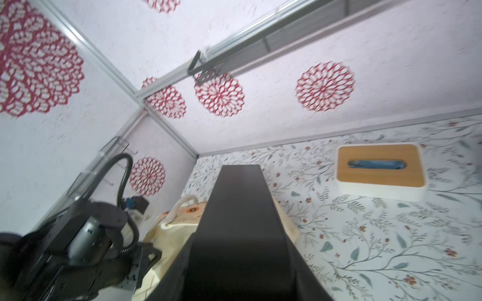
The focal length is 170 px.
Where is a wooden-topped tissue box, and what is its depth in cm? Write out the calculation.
Position in the image: (380, 172)
Opposite edges: (378, 198), (381, 143)
Span in pixels = √((381 - 378)² + (198 - 143)²) = 55 px
Actual span ≈ 13.7 cm
Depth = focal length × actual span / span in pixels = 170 × 13.7 / 55 = 42.3 cm
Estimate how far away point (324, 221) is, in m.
0.467
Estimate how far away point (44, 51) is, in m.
0.552
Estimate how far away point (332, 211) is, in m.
0.475
